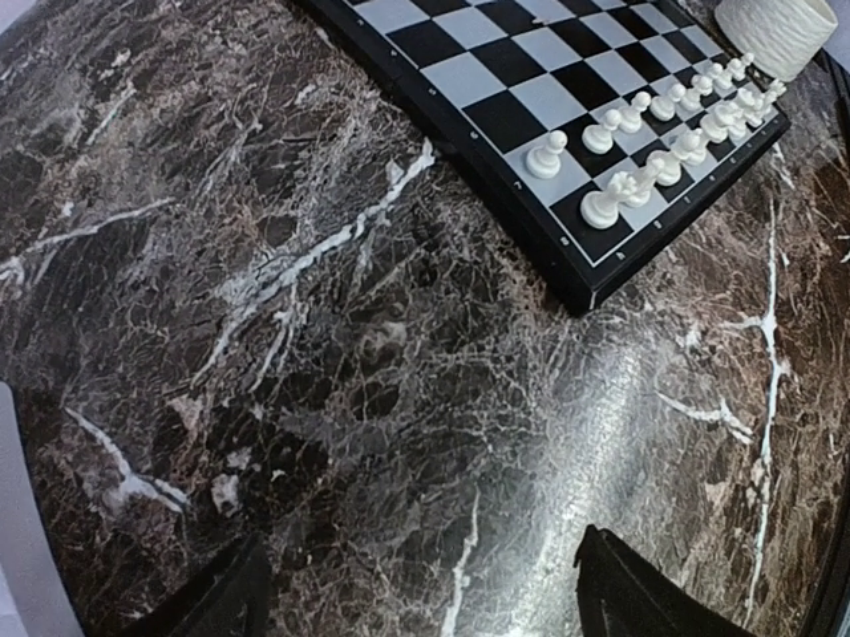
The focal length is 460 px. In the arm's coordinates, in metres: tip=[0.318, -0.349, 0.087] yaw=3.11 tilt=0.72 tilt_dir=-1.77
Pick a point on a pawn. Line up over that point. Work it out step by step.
Pawn: at (630, 125)
Where the gripper would land: (395, 518)
Offset right in the image: about 0.120 m
Offset up in the image: about 0.182 m
Image right, in the arm's axes = (cos(yaw), sin(yaw)) = (cos(3.11), sin(3.11)) = (-1.000, 0.032)
Image up, in the arm's axes = (-sin(yaw), cos(yaw)) = (-0.032, -1.000)
Move = offset right * image right + offset up * image up = 0.120 * (-1.000, 0.032) + 0.182 * (-0.032, -1.000) = (-0.126, -0.178) m
New position = tip + move = (0.318, -0.349) + (-0.126, -0.178) = (0.192, -0.527) m
Length of the move = sqrt((-0.126)^2 + (-0.178)^2) = 0.218 m
Already lined up (within 0.02 m)? 0.218 >= 0.02, so no
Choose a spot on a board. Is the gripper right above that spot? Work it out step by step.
Board: at (492, 73)
Where the gripper would land: (395, 518)
Offset right in the image: about 0.047 m
Offset up in the image: about 0.207 m
Image right, in the arm's axes = (cos(yaw), sin(yaw)) = (cos(3.11), sin(3.11)) = (-1.000, 0.032)
Image up, in the arm's axes = (-sin(yaw), cos(yaw)) = (-0.032, -1.000)
Move = offset right * image right + offset up * image up = 0.047 * (-1.000, 0.032) + 0.207 * (-0.032, -1.000) = (-0.054, -0.205) m
New position = tip + move = (0.318, -0.349) + (-0.054, -0.205) = (0.264, -0.554) m
Length of the move = sqrt((-0.054)^2 + (-0.205)^2) = 0.212 m
Lined up (within 0.02 m)? 0.212 >= 0.02, so no
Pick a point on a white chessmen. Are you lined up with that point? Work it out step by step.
White chessmen: at (541, 159)
Where the gripper would land: (395, 518)
Offset right in the image: about 0.061 m
Offset up in the image: about 0.146 m
Image right, in the arm's axes = (cos(yaw), sin(yaw)) = (cos(3.11), sin(3.11)) = (-1.000, 0.032)
Image up, in the arm's axes = (-sin(yaw), cos(yaw)) = (-0.032, -1.000)
Move = offset right * image right + offset up * image up = 0.061 * (-1.000, 0.032) + 0.146 * (-0.032, -1.000) = (-0.066, -0.144) m
New position = tip + move = (0.318, -0.349) + (-0.066, -0.144) = (0.252, -0.493) m
Length of the move = sqrt((-0.066)^2 + (-0.144)^2) = 0.158 m
Lined up (within 0.02 m)? 0.158 >= 0.02, so no
